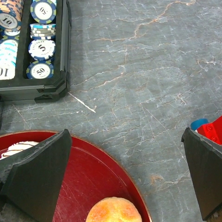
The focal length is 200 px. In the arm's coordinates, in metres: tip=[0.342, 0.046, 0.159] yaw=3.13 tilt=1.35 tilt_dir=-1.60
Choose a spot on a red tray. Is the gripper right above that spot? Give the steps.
Red tray: at (86, 185)
Going straight down, the gripper lands at: (119, 166)
Offset right in the image ≈ -0.043 m
Offset up in the image ≈ -0.021 m
Image right, in the arm's axes = (cos(yaw), sin(yaw)) = (cos(3.13), sin(3.13)) = (-1.000, 0.012)
Image up, in the arm's axes = (-sin(yaw), cos(yaw)) = (-0.012, -1.000)
Move = offset right · image right + offset up · image up = -0.043 · (-1.000, 0.012) + (-0.021) · (-0.012, -1.000) = (0.043, 0.020) m
Target = tip + move = (0.342, 0.046) + (0.043, 0.020) = (0.385, 0.066) m
Distance to move = √(0.043² + 0.020²) = 0.047 m
Lined up (within 0.02 m)? 0.047 ≥ 0.02, so no
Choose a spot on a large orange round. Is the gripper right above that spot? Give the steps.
Large orange round: at (114, 210)
Going straight down, the gripper lands at: (119, 166)
Offset right in the image ≈ -0.005 m
Offset up in the image ≈ -0.051 m
Image right, in the arm's axes = (cos(yaw), sin(yaw)) = (cos(3.13), sin(3.13)) = (-1.000, 0.012)
Image up, in the arm's axes = (-sin(yaw), cos(yaw)) = (-0.012, -1.000)
Move = offset right · image right + offset up · image up = -0.005 · (-1.000, 0.012) + (-0.051) · (-0.012, -1.000) = (0.006, 0.051) m
Target = tip + move = (0.342, 0.046) + (0.006, 0.051) = (0.348, 0.097) m
Distance to move = √(0.006² + 0.051²) = 0.051 m
Lined up (within 0.02 m)? 0.051 ≥ 0.02, so no
